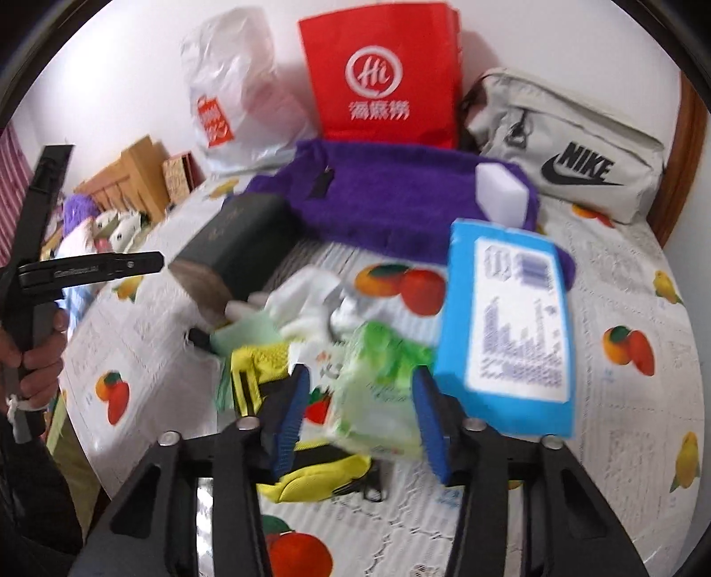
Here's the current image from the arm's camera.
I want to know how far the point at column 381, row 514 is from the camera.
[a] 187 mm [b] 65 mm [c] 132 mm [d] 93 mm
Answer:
[c]
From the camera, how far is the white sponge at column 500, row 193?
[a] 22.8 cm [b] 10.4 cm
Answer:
[a]
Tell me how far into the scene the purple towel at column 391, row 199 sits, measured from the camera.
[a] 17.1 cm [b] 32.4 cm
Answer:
[b]
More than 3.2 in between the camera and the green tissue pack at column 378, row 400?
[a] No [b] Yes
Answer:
[b]
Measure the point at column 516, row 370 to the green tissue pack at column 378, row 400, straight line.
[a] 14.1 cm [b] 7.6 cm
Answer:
[b]
